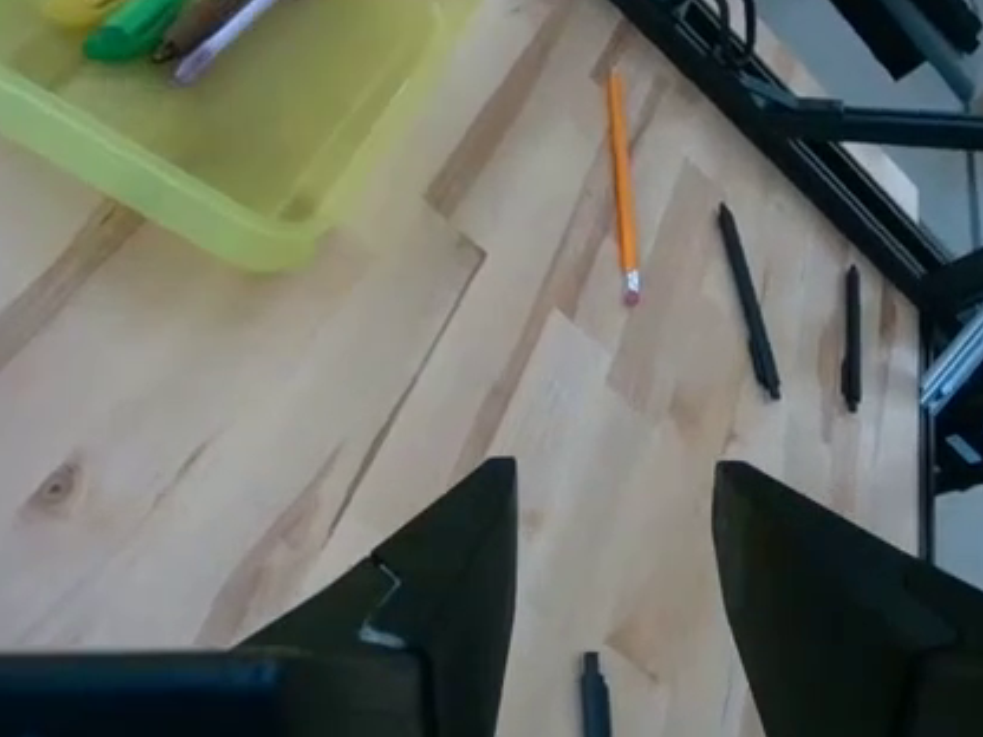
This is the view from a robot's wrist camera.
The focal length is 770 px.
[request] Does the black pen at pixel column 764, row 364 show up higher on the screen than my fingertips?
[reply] Yes.
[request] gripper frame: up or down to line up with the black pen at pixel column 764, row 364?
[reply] Shift down.
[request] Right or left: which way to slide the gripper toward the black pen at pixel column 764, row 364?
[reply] The black pen at pixel column 764, row 364? right.
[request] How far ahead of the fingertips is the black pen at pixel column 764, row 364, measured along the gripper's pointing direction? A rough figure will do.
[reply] Approx. 36 cm.
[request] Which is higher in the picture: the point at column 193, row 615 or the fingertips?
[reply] The fingertips are higher in the picture.
